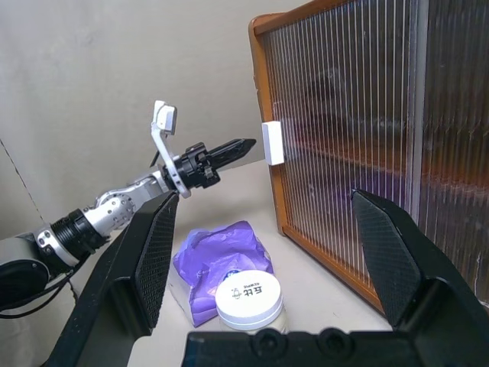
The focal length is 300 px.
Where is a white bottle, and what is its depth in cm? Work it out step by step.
Position in the image: (248, 297)
Edges: (216, 302), (282, 300)
Apparent size = √((282 − 216)² + (302 − 300)²) = 66 px
True size ≈ 5.2 cm
Distance = focal length × true size / apparent size = 300 × 5.2 / 66 = 23.6 cm
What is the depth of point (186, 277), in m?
0.326
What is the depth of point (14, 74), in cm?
76.6
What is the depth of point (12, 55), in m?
0.755
